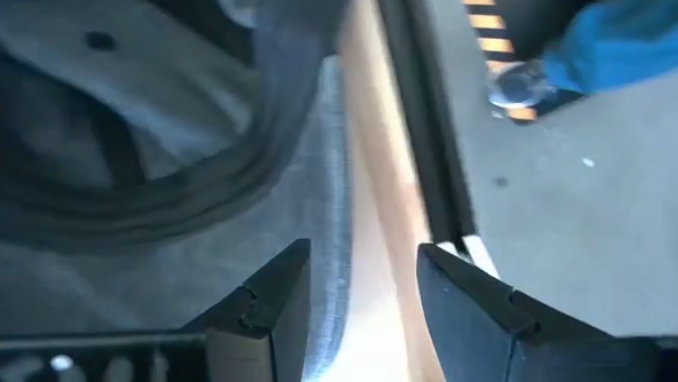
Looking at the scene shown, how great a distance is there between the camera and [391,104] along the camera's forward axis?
0.588ft

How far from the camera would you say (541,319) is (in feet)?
0.209

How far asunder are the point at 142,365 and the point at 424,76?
0.173 m

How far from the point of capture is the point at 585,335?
2.28 inches

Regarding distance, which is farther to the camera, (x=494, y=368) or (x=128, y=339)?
(x=494, y=368)

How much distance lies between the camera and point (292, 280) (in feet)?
0.256

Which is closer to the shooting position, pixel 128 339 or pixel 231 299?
pixel 128 339

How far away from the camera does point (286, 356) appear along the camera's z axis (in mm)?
71

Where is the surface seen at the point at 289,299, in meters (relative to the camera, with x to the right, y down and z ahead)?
(-0.010, 0.021, 0.071)

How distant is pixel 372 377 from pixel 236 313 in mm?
159

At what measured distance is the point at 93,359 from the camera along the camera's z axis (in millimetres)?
35

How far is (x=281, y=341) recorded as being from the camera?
6.7 cm

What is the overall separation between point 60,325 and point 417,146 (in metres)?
0.192

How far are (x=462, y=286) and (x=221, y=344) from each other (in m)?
0.055

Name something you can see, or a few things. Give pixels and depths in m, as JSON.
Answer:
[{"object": "black rail", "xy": [419, 110], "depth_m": 0.182}]

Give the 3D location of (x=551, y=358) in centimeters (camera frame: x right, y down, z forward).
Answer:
(3.0, 2.4, 5.2)

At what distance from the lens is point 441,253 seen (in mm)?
97

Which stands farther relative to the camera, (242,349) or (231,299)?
(231,299)
